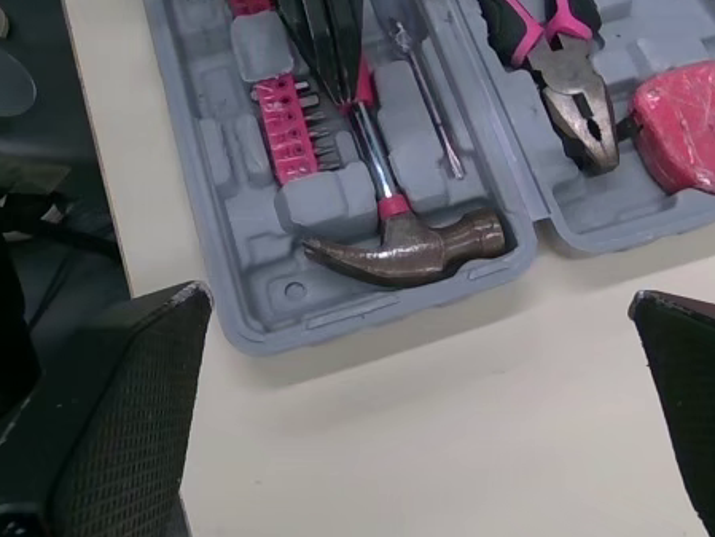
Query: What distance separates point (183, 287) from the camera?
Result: About 3.7 in.
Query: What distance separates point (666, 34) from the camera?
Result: About 10.2 in.
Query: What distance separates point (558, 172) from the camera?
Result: About 9.4 in.
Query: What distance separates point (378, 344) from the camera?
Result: About 9.2 in.
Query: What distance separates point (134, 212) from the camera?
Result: About 10.0 in.
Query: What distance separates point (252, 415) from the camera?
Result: About 9.0 in.
